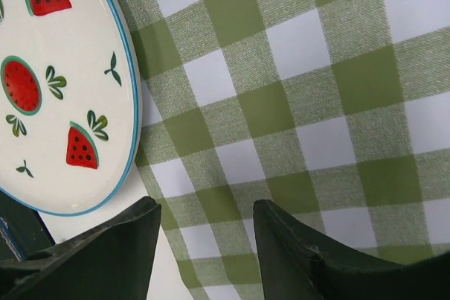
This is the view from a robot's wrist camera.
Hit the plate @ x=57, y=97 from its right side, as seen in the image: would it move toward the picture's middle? no
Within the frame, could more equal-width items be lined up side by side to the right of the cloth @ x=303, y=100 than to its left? no
